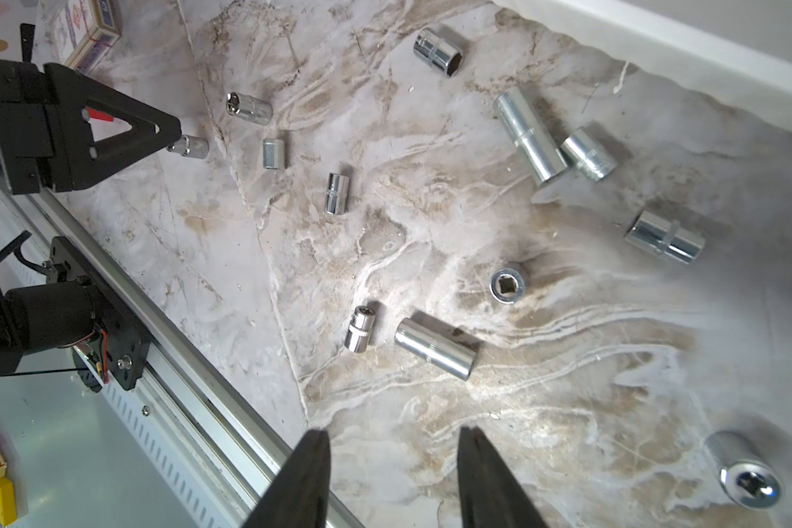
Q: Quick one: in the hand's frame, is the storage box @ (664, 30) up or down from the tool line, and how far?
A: up 0.094 m
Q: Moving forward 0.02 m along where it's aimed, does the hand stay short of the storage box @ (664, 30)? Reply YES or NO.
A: YES
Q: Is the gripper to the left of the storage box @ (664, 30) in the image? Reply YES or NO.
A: YES
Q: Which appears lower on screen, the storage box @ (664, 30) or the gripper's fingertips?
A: the gripper's fingertips
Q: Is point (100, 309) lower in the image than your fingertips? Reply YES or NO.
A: NO
